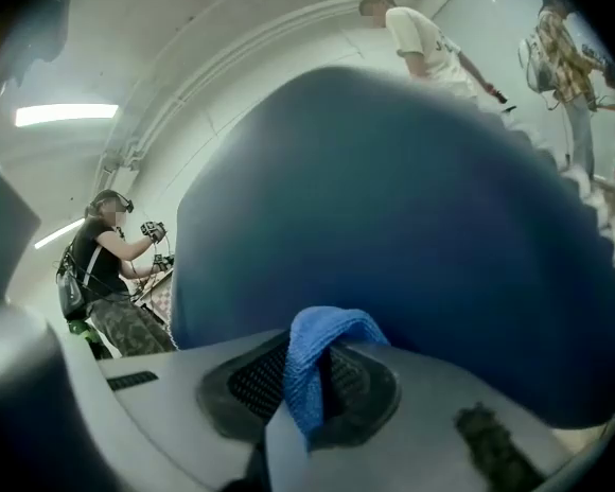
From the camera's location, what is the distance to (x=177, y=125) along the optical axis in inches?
78.20

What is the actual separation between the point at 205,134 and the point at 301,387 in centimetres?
328.2

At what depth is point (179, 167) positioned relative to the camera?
2321 millimetres

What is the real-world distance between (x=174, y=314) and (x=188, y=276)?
0.289ft

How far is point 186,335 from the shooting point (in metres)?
0.200

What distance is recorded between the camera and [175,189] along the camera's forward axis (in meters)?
2.508

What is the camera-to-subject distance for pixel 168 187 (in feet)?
8.176

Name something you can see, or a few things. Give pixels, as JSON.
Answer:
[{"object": "backrest", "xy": [408, 210]}, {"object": "cloth", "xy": [308, 374]}]

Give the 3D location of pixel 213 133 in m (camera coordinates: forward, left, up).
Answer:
(2.071, 1.530, 1.862)

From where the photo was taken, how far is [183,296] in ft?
0.634

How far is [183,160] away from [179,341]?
3.379 m

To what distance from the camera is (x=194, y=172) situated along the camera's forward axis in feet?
7.743

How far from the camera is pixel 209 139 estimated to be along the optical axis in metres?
2.119

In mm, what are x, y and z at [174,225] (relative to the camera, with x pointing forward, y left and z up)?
(2850, 2886, 459)

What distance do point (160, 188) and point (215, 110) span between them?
6.390ft
